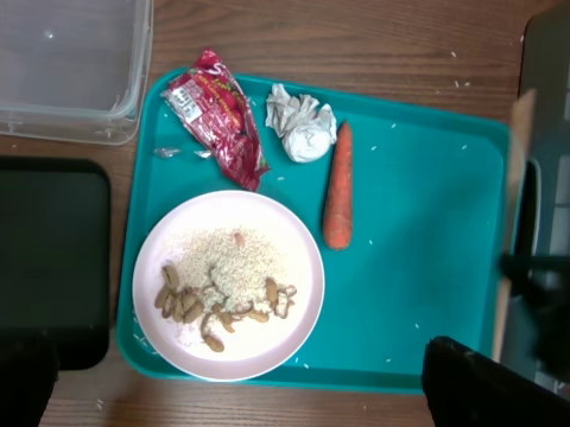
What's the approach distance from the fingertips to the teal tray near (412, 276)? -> Looks like 10.9 inches.
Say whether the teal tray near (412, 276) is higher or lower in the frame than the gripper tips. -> The teal tray near (412, 276) is higher in the frame.
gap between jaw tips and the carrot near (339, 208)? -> Approximately 12.0 inches.
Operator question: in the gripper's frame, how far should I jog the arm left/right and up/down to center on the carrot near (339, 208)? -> To center the carrot near (339, 208) on the tool axis, the gripper moves 3.8 inches to the right and 3.6 inches down.
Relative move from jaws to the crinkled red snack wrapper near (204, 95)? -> Shift 1.4 inches to the left, 0.5 inches up and 12.2 inches forward.
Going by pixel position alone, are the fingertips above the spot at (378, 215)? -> No.
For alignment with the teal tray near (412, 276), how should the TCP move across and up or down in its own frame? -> To center the teal tray near (412, 276) on the tool axis, the gripper moves 7.4 inches to the right and 6.9 inches down.
